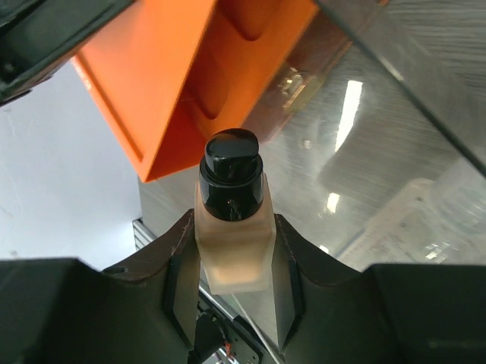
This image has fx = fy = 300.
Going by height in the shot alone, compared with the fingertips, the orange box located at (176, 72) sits higher.
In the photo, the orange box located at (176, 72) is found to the left of the gripper.
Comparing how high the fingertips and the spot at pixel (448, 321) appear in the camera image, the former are higher.
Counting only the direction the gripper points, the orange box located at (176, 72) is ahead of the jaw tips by 0.054 metres.
